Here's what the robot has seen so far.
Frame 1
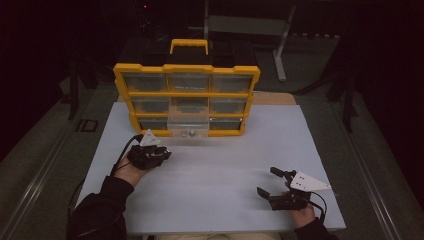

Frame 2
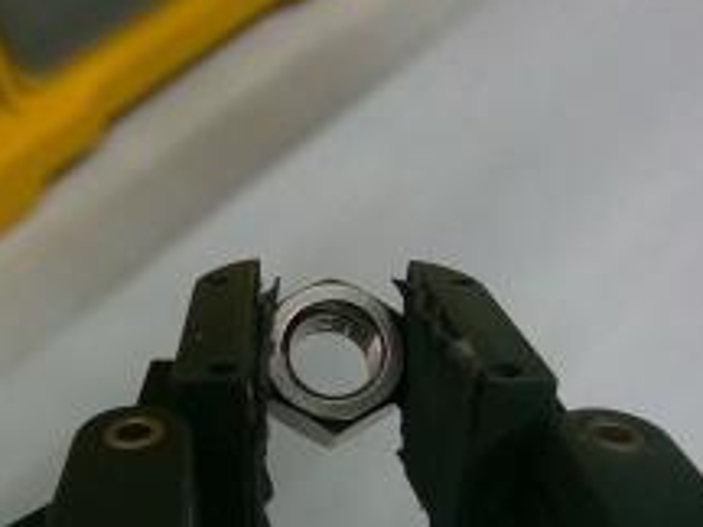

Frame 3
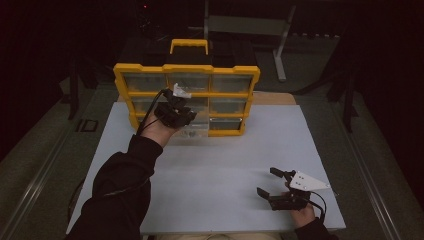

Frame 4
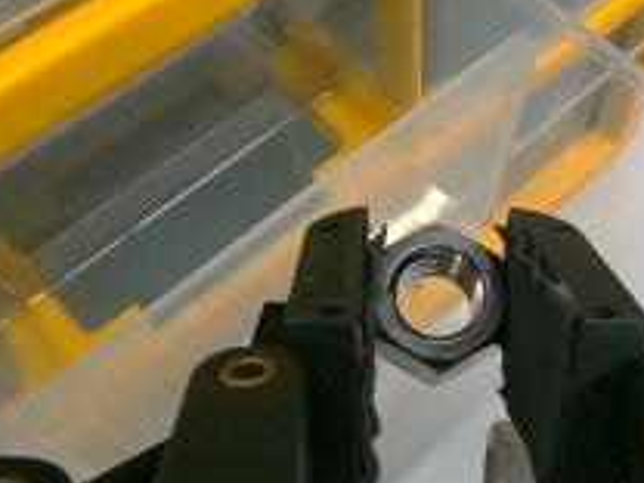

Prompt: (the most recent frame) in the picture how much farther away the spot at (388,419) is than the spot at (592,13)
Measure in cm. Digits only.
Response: 5.8

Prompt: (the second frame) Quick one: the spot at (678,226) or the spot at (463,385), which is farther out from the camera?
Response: spot at (678,226)

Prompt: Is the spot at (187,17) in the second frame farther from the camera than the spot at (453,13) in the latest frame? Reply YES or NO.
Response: YES

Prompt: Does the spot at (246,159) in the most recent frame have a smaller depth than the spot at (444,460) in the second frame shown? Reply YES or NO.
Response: NO

